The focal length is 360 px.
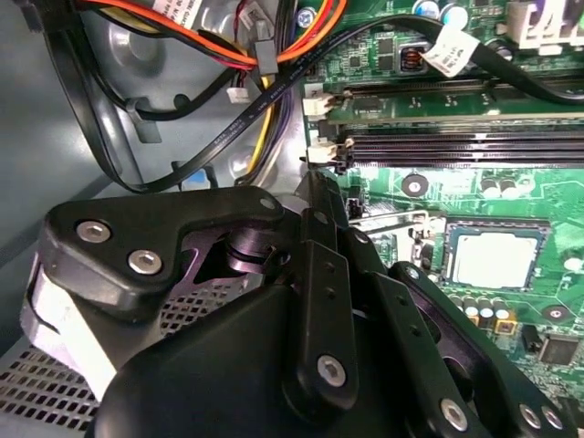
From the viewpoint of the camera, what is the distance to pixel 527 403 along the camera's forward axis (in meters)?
0.08

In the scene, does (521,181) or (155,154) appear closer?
(521,181)

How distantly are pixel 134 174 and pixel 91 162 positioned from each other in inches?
1.38

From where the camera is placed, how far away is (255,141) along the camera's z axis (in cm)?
18.5

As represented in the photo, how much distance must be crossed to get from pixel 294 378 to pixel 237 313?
0.062ft

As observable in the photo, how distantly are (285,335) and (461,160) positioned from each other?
0.12 metres

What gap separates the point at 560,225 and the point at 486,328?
0.254 feet

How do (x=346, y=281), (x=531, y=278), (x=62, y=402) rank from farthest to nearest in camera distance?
(x=531, y=278), (x=62, y=402), (x=346, y=281)

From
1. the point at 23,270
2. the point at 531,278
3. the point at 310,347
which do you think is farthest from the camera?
the point at 531,278

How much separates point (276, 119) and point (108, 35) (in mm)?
97

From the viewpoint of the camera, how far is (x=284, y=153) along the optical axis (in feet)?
0.61

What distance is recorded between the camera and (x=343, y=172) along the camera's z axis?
0.516ft

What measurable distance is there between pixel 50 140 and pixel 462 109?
0.17 meters

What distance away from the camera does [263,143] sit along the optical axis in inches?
6.53

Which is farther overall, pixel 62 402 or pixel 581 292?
pixel 581 292

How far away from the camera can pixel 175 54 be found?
0.564 ft

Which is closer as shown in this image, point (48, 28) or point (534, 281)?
point (48, 28)

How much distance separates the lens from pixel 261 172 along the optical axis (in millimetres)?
170

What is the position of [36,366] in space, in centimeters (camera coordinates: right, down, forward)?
(-9.0, 5.3, 12.6)

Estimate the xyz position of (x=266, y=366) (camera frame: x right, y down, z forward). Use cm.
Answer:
(-0.4, 2.7, 6.6)

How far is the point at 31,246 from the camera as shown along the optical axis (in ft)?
0.50

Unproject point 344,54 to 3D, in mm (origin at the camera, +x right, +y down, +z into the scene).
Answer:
(21, -65, 143)

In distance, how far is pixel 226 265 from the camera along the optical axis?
0.11m
